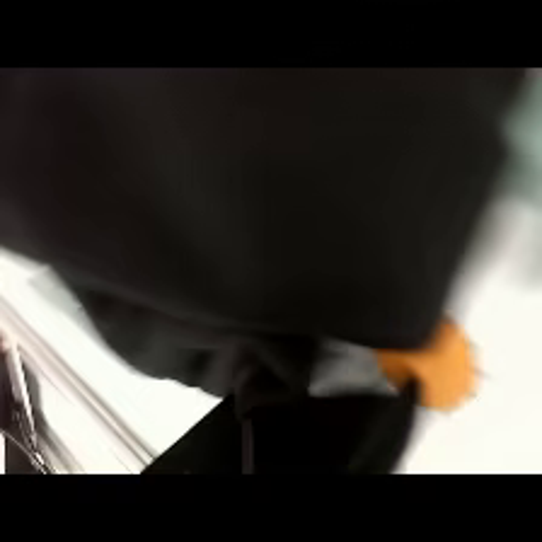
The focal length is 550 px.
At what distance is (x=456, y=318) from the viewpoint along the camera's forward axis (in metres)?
0.177

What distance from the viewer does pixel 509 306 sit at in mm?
162

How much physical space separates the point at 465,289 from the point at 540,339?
0.025m

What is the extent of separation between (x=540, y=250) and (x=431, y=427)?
80 millimetres

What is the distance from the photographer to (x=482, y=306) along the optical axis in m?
0.169

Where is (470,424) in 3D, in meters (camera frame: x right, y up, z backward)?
(0.079, -0.042, -0.188)

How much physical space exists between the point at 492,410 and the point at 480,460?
0.86 inches

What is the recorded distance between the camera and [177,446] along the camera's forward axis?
147 mm

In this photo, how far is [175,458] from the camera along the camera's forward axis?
13.8 cm

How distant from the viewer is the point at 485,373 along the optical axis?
177 millimetres

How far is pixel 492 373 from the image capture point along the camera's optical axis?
0.174 m

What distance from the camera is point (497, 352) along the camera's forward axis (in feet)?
0.559

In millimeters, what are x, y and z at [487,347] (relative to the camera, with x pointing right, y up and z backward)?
(78, -14, -173)

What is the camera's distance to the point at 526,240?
15.1cm

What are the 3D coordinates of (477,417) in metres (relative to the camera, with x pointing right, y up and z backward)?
(0.080, -0.039, -0.184)
